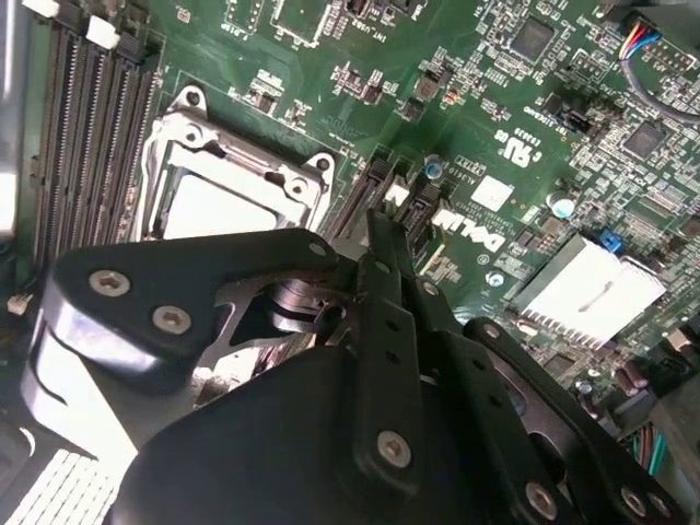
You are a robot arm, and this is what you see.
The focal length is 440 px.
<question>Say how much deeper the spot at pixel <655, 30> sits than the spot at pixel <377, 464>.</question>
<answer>6.4cm</answer>
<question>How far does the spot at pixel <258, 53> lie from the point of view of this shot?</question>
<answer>15.7cm</answer>
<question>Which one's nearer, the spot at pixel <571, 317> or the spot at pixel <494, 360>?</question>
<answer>the spot at pixel <494, 360></answer>
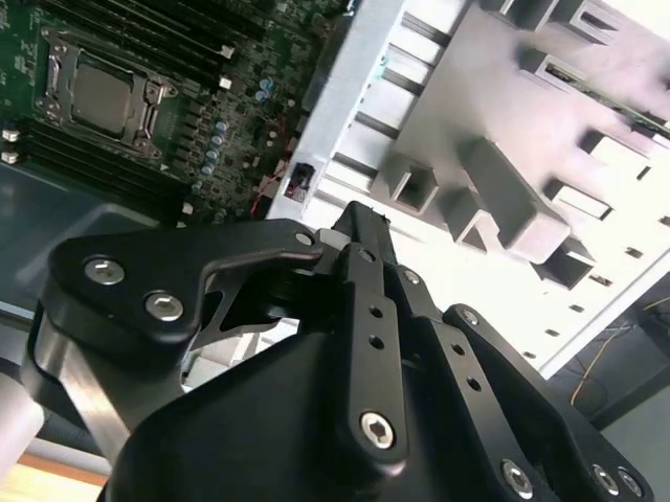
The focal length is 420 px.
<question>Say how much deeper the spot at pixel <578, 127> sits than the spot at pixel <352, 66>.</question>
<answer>16.7cm</answer>
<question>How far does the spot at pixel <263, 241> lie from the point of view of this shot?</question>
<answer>10.6cm</answer>
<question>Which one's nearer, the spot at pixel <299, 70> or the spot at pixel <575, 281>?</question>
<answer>the spot at pixel <299, 70></answer>
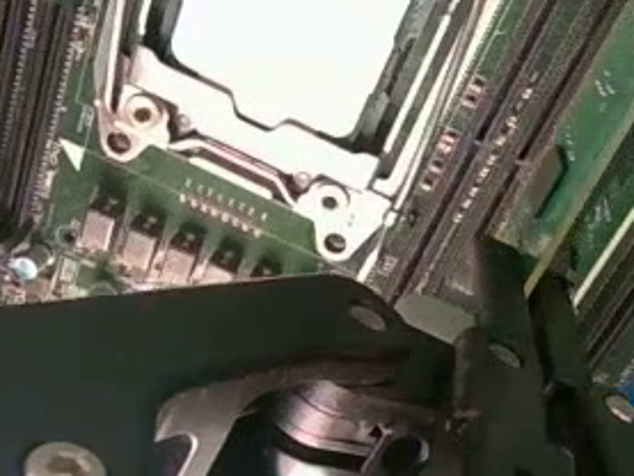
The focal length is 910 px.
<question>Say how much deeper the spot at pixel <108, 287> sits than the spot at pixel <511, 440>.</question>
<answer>14.8cm</answer>
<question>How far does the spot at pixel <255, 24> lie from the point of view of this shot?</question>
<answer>19.9cm</answer>
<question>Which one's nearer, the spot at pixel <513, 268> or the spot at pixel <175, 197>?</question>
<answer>the spot at pixel <513, 268></answer>
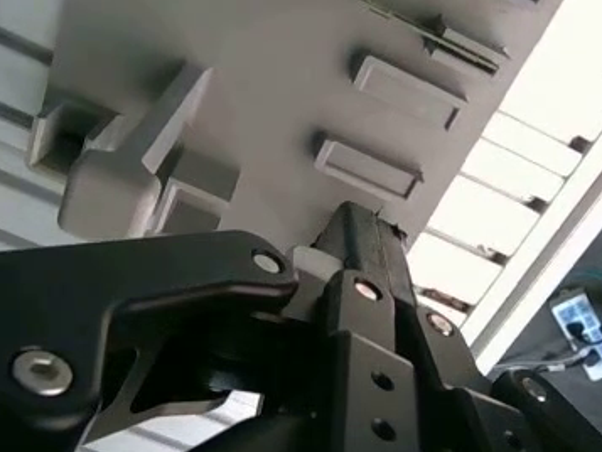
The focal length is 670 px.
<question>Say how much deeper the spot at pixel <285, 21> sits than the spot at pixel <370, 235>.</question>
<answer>17.5cm</answer>
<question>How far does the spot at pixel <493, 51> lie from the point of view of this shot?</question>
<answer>31.6cm</answer>
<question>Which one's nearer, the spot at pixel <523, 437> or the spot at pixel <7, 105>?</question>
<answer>the spot at pixel <523, 437></answer>
